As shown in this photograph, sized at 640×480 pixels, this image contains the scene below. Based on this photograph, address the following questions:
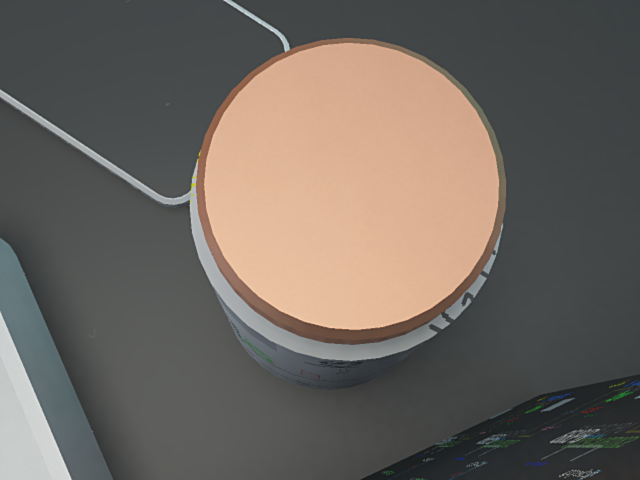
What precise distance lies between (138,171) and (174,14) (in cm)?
6.1

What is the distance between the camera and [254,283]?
0.224 m

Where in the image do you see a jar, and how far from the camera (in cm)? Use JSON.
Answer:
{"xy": [346, 208], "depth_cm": 22.8}

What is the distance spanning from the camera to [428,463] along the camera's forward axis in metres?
0.296

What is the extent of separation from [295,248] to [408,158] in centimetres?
3.2

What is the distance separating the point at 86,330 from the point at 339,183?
17.5cm

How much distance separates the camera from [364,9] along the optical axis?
1.313 ft

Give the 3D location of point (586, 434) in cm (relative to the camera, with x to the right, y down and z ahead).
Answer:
(4.8, 3.5, 19.2)

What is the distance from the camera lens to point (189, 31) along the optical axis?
0.388 m

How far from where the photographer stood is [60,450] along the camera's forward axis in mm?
302

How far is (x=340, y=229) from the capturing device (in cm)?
22.7

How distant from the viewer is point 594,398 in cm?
25.8

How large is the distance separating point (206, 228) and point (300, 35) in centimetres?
18.6

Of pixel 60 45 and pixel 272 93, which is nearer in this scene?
pixel 272 93

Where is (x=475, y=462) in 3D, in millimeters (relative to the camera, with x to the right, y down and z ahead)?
(35, 50, 236)

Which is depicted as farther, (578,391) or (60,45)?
(60,45)

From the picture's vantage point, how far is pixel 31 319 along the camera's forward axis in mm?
351

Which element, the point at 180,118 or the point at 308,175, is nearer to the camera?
the point at 308,175
